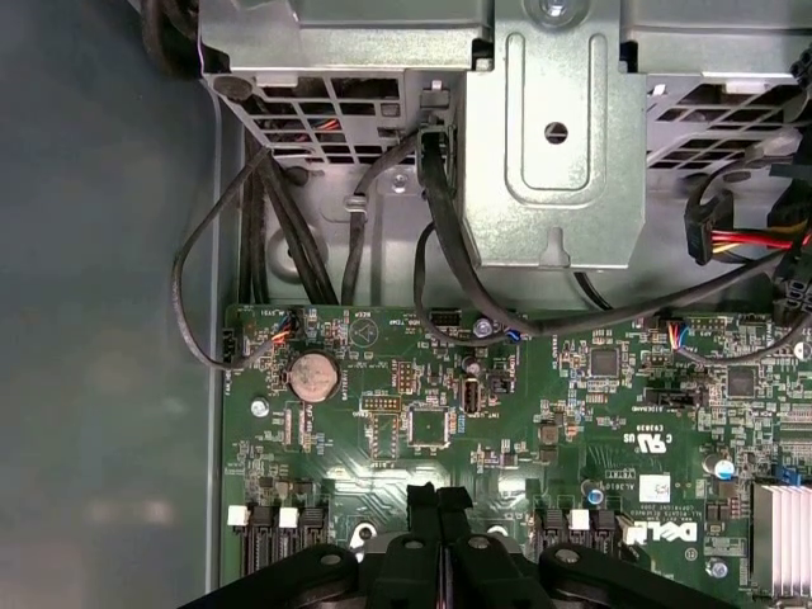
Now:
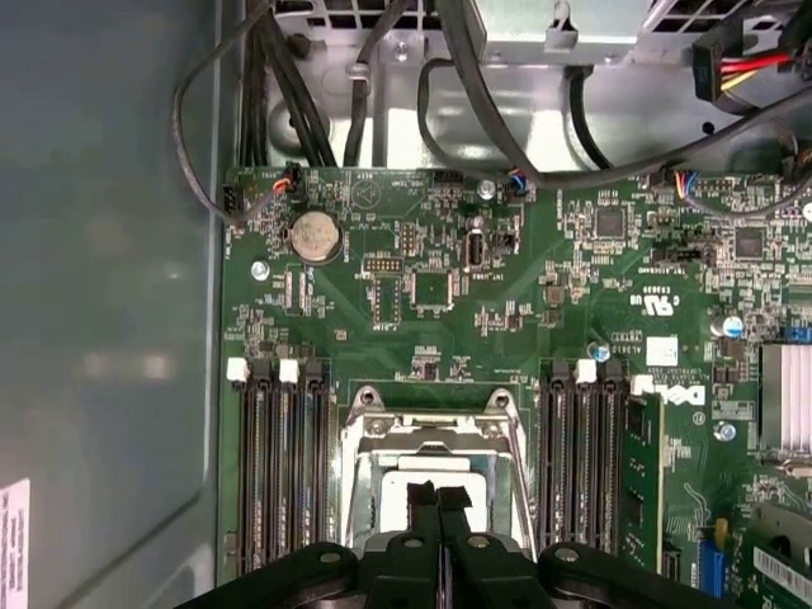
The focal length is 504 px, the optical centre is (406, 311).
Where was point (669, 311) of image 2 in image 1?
[662, 449]
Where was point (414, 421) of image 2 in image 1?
hidden
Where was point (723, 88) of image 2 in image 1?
[715, 251]
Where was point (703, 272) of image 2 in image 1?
[696, 410]
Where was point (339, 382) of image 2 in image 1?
[338, 517]
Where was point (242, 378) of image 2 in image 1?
[243, 522]
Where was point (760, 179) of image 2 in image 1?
[752, 319]
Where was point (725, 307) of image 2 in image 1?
[717, 445]
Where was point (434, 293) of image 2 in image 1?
[431, 431]
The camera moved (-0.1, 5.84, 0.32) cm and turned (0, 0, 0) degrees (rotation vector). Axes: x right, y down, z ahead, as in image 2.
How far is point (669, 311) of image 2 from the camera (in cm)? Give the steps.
In image 1: (662, 449)
Lens distortion: small
Corrected for the turn = (662, 449) rotated by (0, 0, 0) degrees = (662, 449)
Parallax in y = 449 − 311 = 138 px
Pixels from centre = 449 − 311 = 138 px
Depth = (focal length × move down − pixels from centre × move ahead) ÷ parallax = (504 × 5.84 − 138 × 0.32) ÷ 138 = (2943.36 − 44.16) ÷ 138 = 2899.2 ÷ 138 = 21.0 cm
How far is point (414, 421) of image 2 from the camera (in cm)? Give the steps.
In image 1: hidden, so can't triangulate
Depth ≈ 20.2 cm
